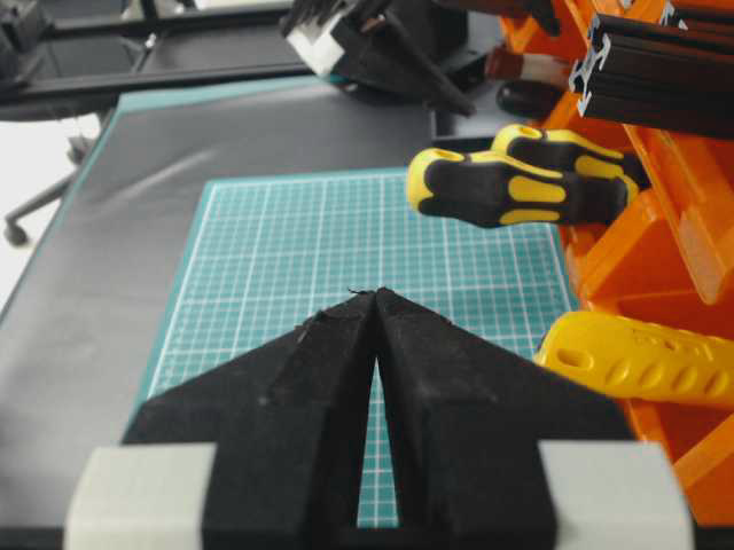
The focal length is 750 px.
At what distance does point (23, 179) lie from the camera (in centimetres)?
209.1

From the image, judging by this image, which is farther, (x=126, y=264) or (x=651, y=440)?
(x=126, y=264)

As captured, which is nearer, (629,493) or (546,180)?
(629,493)

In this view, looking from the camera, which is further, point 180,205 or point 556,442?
point 180,205

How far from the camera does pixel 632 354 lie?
23.8 centimetres

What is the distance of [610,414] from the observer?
77 mm

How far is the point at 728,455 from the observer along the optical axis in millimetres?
195

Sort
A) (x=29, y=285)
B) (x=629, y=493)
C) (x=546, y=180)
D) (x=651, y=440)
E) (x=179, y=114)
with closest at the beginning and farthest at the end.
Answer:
(x=629, y=493), (x=651, y=440), (x=546, y=180), (x=29, y=285), (x=179, y=114)

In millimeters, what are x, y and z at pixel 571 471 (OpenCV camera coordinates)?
(19, 17, 68)

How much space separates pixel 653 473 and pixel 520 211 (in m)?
0.242

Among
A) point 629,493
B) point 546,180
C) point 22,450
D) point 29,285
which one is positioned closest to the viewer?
point 629,493

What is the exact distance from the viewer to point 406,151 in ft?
2.155

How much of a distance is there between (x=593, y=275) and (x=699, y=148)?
4.13 inches

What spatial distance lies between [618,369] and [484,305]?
272 millimetres

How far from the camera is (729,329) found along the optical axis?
0.956 ft

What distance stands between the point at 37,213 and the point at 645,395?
206.1 centimetres

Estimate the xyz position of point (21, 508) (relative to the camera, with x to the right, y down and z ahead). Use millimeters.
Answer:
(-201, 131, 439)

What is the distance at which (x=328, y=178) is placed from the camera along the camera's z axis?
2.081 feet

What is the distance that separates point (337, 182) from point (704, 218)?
1.566ft

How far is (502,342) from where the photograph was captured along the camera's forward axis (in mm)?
481

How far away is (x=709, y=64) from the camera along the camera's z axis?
17.5cm

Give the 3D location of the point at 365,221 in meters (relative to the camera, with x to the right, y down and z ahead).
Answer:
(0.002, -0.050, 0.586)

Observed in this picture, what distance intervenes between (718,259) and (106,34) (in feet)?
2.935
